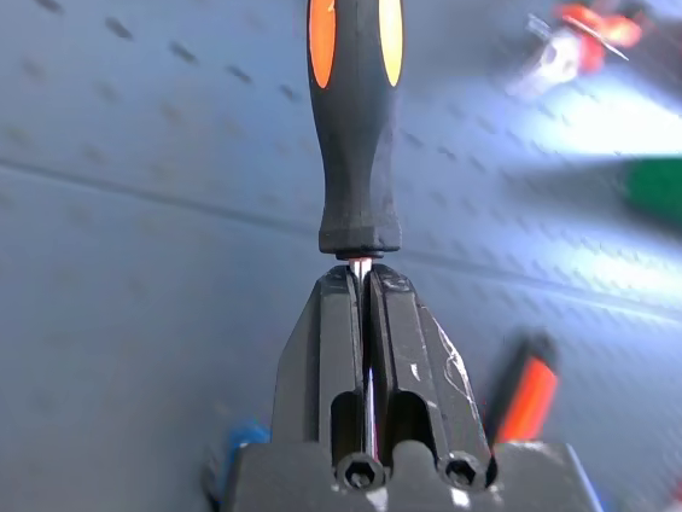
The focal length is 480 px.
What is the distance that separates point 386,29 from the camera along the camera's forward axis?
0.341 feet

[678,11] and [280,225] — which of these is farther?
[678,11]

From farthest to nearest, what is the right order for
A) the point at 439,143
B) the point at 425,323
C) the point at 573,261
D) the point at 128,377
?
the point at 573,261
the point at 439,143
the point at 128,377
the point at 425,323

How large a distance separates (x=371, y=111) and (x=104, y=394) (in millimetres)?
167

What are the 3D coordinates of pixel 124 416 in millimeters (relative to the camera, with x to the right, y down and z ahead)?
(-93, 69, 202)

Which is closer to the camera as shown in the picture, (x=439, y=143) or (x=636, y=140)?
(x=439, y=143)

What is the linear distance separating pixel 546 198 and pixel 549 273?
0.053m

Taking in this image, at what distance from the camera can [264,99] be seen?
0.218m

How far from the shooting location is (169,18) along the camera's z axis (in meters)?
0.193

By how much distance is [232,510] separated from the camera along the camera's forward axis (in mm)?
56

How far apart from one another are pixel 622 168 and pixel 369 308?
0.341 meters

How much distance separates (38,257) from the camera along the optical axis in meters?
0.180

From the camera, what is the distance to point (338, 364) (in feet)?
0.283

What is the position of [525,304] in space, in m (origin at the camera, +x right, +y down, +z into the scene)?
(0.126, 0.033, 0.326)

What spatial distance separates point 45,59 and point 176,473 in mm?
183

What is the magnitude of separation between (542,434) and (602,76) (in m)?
0.263

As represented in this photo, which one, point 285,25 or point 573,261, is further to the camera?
point 573,261

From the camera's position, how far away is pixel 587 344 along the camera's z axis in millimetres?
369

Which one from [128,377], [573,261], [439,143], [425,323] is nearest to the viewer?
[425,323]

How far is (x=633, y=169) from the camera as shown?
0.374 metres

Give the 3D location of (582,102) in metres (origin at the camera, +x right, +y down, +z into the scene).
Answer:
(0.168, -0.108, 0.332)

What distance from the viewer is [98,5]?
0.180 m

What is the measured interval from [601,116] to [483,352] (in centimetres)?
19.4
